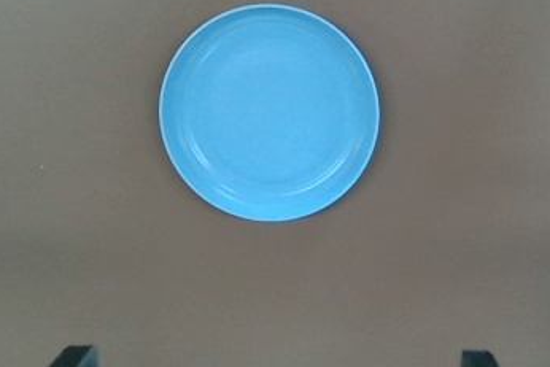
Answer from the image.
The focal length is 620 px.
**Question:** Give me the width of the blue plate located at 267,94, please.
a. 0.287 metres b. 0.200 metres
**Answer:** b. 0.200 metres

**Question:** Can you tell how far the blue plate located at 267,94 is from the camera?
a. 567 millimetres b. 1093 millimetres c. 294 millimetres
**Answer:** a. 567 millimetres

